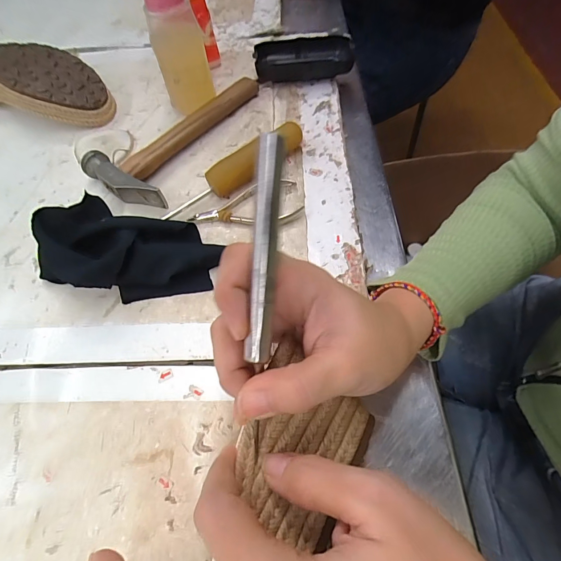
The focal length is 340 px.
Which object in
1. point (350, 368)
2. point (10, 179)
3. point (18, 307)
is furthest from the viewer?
point (10, 179)

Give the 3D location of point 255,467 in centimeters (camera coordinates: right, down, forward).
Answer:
(-1.2, 8.9, 16.4)

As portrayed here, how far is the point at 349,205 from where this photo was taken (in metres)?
0.314

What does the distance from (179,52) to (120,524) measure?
38.5 centimetres

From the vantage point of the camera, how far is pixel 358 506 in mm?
124

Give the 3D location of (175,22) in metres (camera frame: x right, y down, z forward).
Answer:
(-0.096, -0.235, 0.315)

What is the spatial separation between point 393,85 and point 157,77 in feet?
2.004

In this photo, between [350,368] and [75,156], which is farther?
[75,156]

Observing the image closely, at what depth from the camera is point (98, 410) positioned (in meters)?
0.235

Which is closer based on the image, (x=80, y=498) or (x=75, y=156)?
(x=80, y=498)

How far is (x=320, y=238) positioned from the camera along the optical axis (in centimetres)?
29.6

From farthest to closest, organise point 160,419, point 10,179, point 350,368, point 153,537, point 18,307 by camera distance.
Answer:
point 10,179 → point 18,307 → point 160,419 → point 153,537 → point 350,368

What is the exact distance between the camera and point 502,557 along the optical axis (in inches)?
12.87

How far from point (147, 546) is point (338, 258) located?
228 mm

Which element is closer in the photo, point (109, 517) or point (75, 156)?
point (109, 517)

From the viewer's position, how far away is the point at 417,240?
1.125 m

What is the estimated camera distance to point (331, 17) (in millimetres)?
500

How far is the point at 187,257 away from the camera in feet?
0.894

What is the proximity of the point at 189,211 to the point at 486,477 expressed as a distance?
14.98 inches

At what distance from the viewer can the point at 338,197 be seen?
1.046ft

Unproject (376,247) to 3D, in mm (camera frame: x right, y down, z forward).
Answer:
(86, -29, 306)

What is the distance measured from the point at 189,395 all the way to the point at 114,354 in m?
0.067

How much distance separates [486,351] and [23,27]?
769 mm
